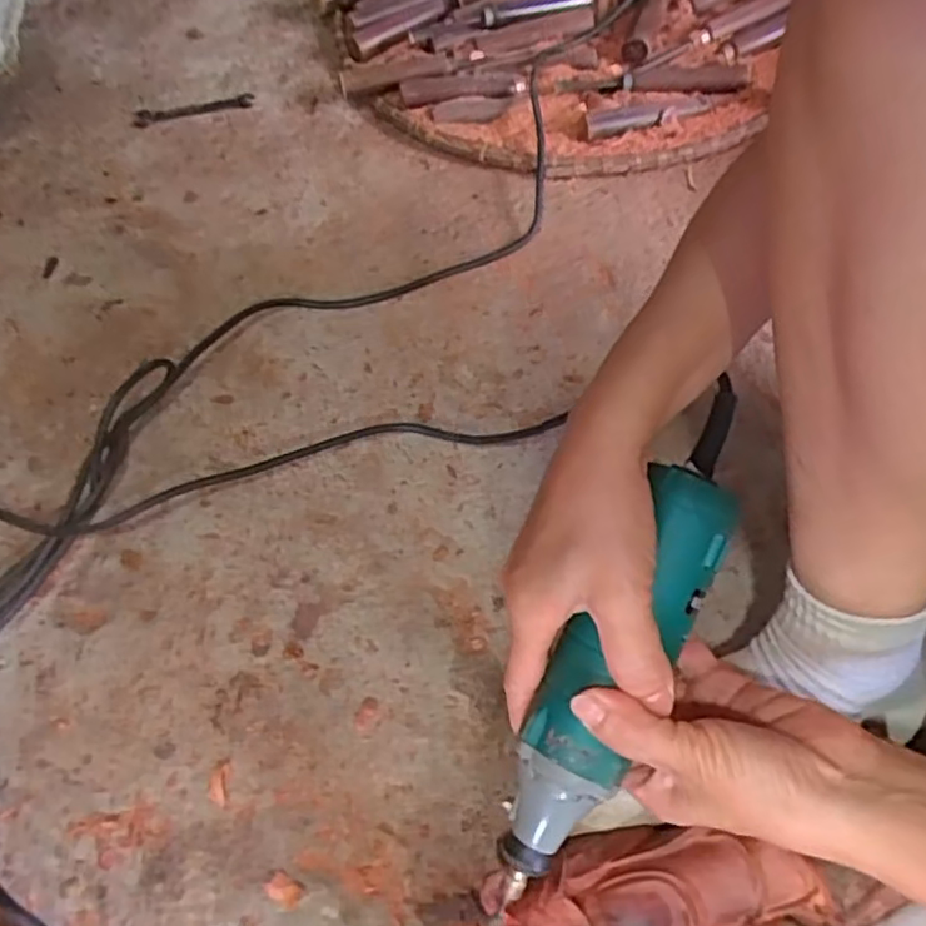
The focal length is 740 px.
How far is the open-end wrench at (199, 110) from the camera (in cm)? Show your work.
Opposite edges: (132, 121), (255, 98)
Physical size across the view ≈ 12.3 cm
Size in the image = √((255 − 132)² + (121 − 98)²) = 125 px
Depth = focal length × physical size ÷ size in the image = 740 × 12.3 ÷ 125 = 72.8 cm
